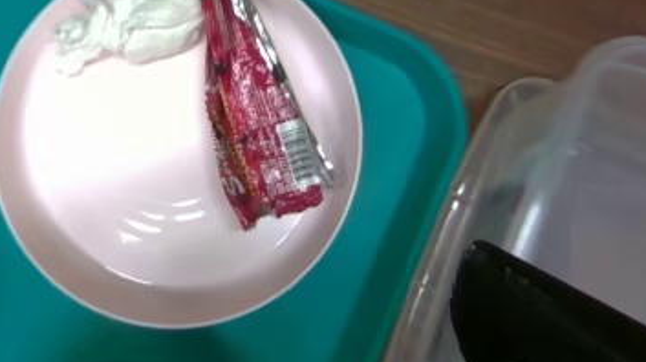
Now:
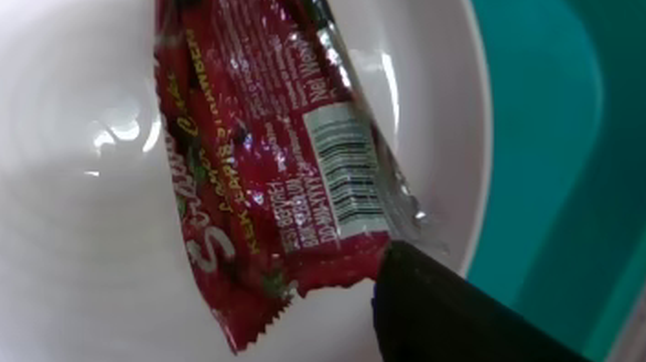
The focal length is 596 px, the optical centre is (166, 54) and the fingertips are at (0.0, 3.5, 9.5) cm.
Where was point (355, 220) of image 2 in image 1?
[304, 179]
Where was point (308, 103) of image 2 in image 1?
[278, 120]
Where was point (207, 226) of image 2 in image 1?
[231, 175]
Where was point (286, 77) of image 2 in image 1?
[267, 108]
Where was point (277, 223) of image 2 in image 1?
[264, 181]
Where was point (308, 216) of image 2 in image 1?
[280, 177]
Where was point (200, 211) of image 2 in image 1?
[227, 167]
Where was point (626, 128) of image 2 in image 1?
[434, 138]
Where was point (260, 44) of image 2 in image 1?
[254, 92]
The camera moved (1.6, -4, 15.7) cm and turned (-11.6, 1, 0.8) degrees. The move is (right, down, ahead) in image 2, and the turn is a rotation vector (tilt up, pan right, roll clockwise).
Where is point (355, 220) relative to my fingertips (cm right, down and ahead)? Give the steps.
Same point in image 1: (304, 179)
Lens distortion: small
With the camera's turn undone = (304, 179) rotated by (11.6, -1, -0.8) degrees = (291, 55)
Shift in y = 55 - 220 = -165 px
Pixels from centre = 55 - 54 = 1 px
Depth = (focal length * move down - pixels from centre * move ahead) / shift = (596 * (-4) - 1 * 15.7) / (-165) = (-2384 - 15.7) / (-165) = -2399.7 / (-165) = 14.5 cm
Right of the camera = (x - centre x) * depth / focal length = (355 - 166) * 14.5 / 596 = 4.6 cm
Down from the camera = (y - centre y) * depth / focal length = (220 - 54) * 14.5 / 596 = 4.0 cm
Offset = (right, down, depth) - fingertips = (4.6, 4.0, 14.5) - (0.0, 3.5, 9.5) = (4.6, 0.5, 5.0) cm
Is that point where the fingertips would close? no
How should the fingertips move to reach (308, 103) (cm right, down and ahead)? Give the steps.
Same point in image 1: (278, 120)
Lens distortion: small
With the camera's turn undone = (278, 120) rotated by (11.6, -1, -0.8) degrees = (267, -3)
Shift in y = -3 - 103 = -106 px
Pixels from centre = -3 - 54 = -57 px
Depth = (focal length * move down - pixels from centre * move ahead) / shift = (596 * (-4) - (-57) * 15.7) / (-106) = (-2384 - (-894.9)) / (-106) = -1489.1 / (-106) = 14.0 cm
Right of the camera = (x - centre x) * depth / focal length = (308 - 166) * 14.0 / 596 = 3.3 cm
Down from the camera = (y - centre y) * depth / focal length = (103 - 54) * 14.0 / 596 = 1.2 cm
Offset = (right, down, depth) - fingertips = (3.3, 1.2, 14.0) - (0.0, 3.5, 9.5) = (3.3, -2.3, 4.5) cm
Is that point where the fingertips would close? no
